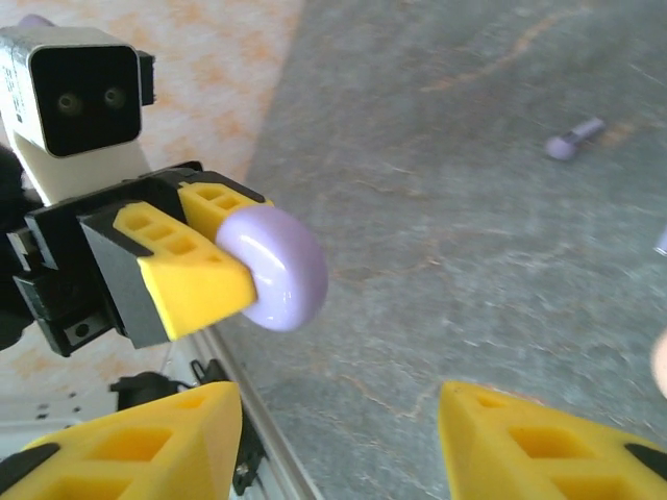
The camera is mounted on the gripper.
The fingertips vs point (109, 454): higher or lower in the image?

higher

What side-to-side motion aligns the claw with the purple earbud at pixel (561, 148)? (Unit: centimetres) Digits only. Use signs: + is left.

-14.0

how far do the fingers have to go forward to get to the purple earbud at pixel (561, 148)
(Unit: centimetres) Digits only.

18.8

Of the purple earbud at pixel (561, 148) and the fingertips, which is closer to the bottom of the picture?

the fingertips

